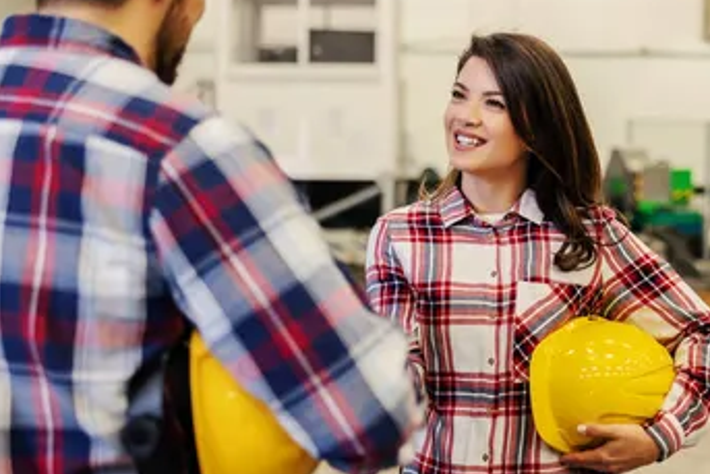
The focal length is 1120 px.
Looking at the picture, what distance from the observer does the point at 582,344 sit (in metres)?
1.59

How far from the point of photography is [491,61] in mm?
1744

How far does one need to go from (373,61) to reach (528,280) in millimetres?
10274

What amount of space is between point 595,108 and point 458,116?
1403 centimetres

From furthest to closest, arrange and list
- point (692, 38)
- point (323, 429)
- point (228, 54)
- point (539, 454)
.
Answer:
point (692, 38) > point (228, 54) > point (539, 454) > point (323, 429)

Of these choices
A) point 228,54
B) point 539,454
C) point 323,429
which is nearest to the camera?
point 323,429

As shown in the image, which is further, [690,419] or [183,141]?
[690,419]

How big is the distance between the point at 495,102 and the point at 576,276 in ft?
0.98

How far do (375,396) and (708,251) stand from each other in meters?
13.6

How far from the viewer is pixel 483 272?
1.69 metres

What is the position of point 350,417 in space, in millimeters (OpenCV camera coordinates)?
(-3, 155, 966)

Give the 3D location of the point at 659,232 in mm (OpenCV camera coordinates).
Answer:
(3110, -42, 11287)

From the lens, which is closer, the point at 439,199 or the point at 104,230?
the point at 104,230

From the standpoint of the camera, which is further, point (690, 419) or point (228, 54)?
point (228, 54)

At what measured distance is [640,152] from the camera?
40.6 ft

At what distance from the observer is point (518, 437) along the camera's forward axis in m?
1.65

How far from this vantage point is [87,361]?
98 cm

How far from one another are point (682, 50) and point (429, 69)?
3.49 m

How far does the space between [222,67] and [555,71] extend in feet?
33.3

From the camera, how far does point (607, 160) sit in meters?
14.7

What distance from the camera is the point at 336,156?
11.7m

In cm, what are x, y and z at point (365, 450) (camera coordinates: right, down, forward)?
(1, 19, 97)

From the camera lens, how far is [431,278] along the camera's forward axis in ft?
5.57
